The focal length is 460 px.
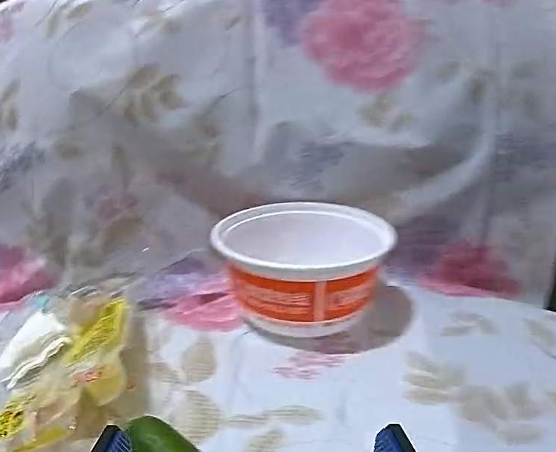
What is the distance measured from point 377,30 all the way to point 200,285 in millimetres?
300

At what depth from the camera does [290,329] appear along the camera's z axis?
13.54 inches

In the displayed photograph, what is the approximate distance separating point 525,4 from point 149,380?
0.469 meters

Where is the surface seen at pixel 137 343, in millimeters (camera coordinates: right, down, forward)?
(-114, 93, 351)

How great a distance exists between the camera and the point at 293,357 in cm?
33.7

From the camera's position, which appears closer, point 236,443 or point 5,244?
point 236,443

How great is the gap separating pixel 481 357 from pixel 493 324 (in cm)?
5.2

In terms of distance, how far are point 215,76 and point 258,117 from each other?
0.056 meters

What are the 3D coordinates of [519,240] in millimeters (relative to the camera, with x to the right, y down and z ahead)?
(238, 4, 411)

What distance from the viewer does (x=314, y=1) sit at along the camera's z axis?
15.55 inches

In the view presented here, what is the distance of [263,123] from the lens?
0.414m

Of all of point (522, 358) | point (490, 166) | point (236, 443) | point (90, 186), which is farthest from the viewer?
point (90, 186)

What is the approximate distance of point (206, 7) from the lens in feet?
1.309

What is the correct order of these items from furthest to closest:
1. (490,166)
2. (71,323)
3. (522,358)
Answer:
(490,166), (71,323), (522,358)

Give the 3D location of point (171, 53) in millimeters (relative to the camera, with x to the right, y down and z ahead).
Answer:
(-95, -165, 402)

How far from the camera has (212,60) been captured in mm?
404

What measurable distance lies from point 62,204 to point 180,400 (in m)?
0.259

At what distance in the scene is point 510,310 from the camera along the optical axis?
37.1cm

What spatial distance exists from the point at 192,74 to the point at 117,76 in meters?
0.072

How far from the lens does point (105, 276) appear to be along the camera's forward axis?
46.9cm

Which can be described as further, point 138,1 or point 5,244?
point 5,244

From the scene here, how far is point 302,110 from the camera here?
0.408 m

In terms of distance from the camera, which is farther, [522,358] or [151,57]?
[151,57]
